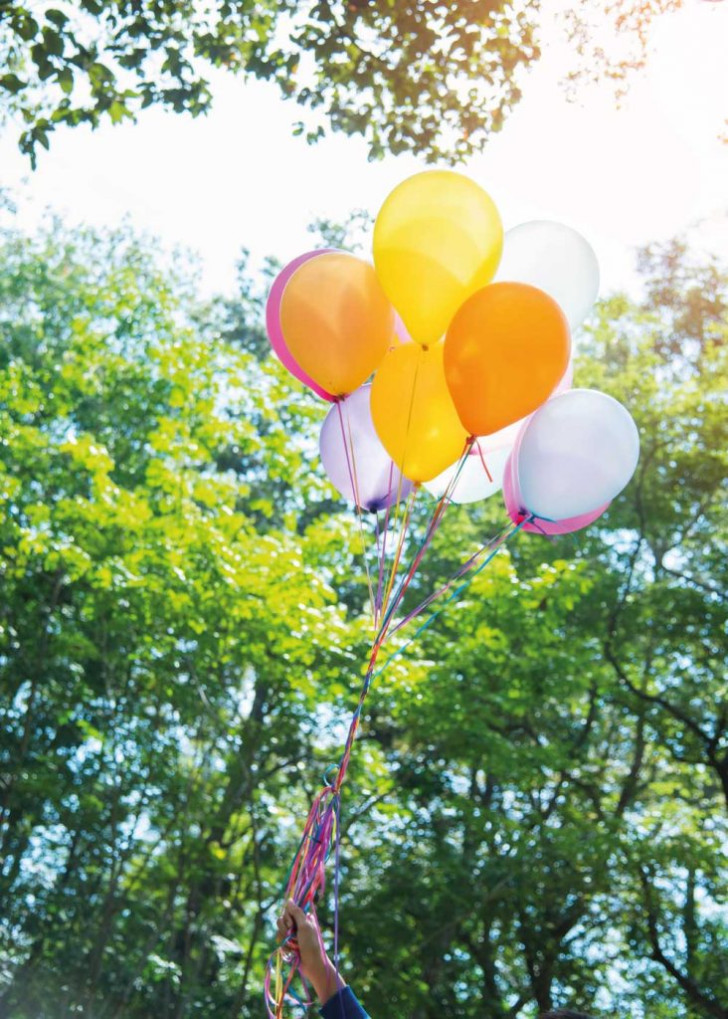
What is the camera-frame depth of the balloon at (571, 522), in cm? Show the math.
Opposite edges: (507, 462), (599, 517)
True span across the view ≈ 33.1 cm
Span in pixels = √((599 − 507)² + (517 − 462)²) = 107 px
Focal length ≈ 1020 px
Depth = focal length × true span / span in pixels = 1020 × 33.1 / 107 = 315.5 cm
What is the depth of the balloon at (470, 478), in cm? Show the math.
Opposite edges: (448, 499), (511, 447)
True span across the view ≈ 27.4 cm
Span in pixels = √((511 − 448)² + (499 − 447)²) = 82 px
Depth = focal length × true span / span in pixels = 1020 × 27.4 / 82 = 340.8 cm
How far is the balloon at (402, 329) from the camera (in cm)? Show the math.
Opposite edges: (396, 312), (396, 345)
True span across the view ≈ 9.9 cm
Span in pixels = 345 − 312 = 33 px
Depth = focal length × true span / span in pixels = 1020 × 9.9 / 33 = 306.0 cm
